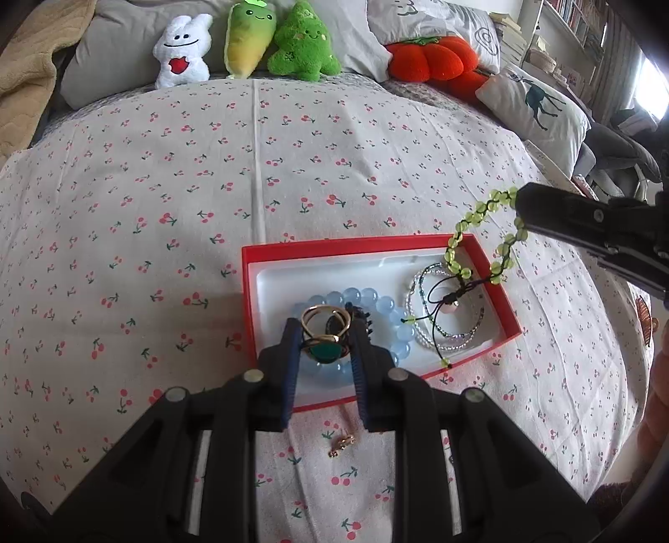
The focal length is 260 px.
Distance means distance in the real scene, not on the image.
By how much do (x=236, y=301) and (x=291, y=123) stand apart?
238 millimetres

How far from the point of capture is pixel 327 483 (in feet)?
0.38

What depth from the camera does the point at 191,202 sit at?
0.21 meters

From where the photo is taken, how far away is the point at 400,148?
32.8cm

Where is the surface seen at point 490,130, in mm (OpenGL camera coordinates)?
(354, 280, -406)

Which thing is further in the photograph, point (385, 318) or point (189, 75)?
point (189, 75)

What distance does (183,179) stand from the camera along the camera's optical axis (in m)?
0.23

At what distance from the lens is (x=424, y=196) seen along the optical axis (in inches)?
11.10

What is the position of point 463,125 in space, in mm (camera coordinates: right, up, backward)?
(286, 280, -412)

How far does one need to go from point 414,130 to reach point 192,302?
14.96 inches

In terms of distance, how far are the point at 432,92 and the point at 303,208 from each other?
64.1cm

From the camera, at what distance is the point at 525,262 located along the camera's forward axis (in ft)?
0.85

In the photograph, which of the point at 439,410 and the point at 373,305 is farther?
the point at 373,305

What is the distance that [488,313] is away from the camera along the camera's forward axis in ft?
0.53

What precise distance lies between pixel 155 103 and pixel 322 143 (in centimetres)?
25.1

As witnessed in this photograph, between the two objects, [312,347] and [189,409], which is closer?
[189,409]

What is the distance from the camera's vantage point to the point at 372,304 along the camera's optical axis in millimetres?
153
